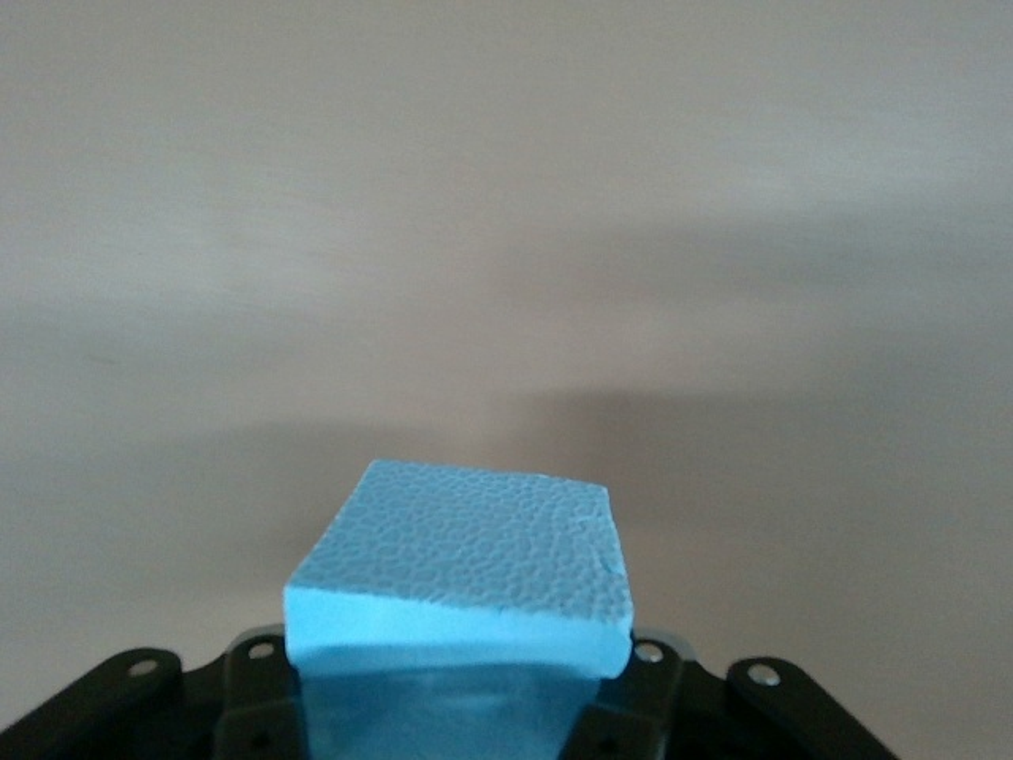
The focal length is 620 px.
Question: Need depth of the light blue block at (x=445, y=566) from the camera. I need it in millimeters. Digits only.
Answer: 114

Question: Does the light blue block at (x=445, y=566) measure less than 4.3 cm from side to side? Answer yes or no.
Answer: no

